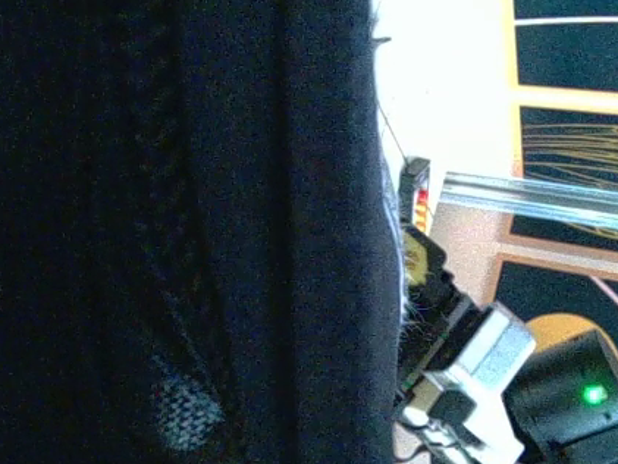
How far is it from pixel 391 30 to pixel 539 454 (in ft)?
1.401

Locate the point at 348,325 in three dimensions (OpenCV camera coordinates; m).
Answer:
(0.005, 0.011, 0.070)

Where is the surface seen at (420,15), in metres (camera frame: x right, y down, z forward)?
(0.113, -0.217, 0.600)

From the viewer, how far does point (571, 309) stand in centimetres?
83.4

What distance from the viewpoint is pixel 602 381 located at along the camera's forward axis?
0.299m

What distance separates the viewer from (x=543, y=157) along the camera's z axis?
80.3 cm

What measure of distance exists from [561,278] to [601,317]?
0.080 meters

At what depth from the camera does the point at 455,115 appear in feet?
2.512

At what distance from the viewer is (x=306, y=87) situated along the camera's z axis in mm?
72

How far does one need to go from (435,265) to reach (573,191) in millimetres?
648

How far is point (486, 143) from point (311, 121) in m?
0.791

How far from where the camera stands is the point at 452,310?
0.294 m

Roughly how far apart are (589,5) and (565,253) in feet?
1.442

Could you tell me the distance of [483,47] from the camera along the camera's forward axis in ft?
2.030

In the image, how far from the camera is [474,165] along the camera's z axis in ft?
2.927

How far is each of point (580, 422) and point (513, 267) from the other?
0.602 meters

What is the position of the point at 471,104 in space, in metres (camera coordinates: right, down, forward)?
(0.203, -0.157, 0.731)

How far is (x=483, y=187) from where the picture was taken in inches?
36.00
